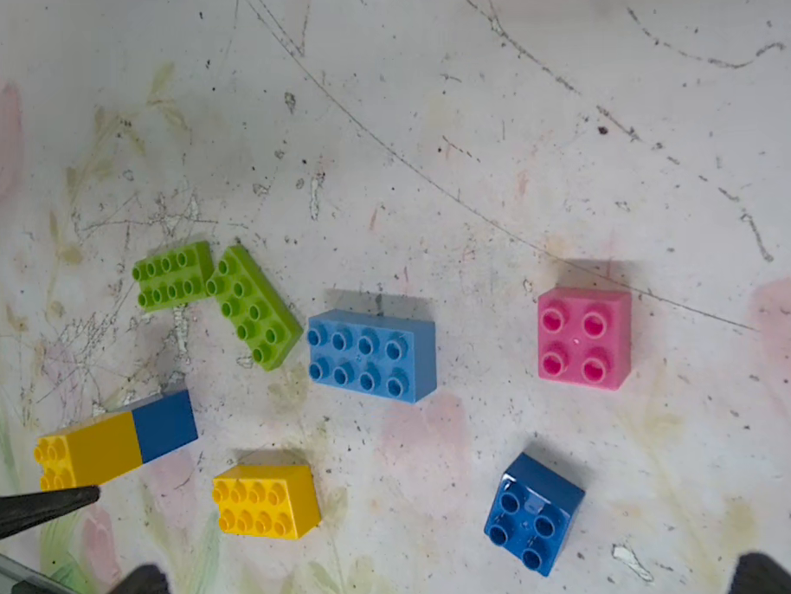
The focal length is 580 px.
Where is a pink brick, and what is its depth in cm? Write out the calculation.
Location: (581, 314)
Edges: (539, 338), (630, 339)
Size in pixels = √((630 − 539)² + (339 − 338)²) = 91 px
Actual size ≈ 3.4 cm
Distance from the camera = focal length × actual size ÷ size in pixels = 580 × 3.4 ÷ 91 = 21.7 cm
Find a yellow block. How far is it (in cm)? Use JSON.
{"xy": [263, 495], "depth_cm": 32.9}
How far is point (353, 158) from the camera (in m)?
0.290
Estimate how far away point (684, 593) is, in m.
0.233
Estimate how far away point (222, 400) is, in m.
0.368
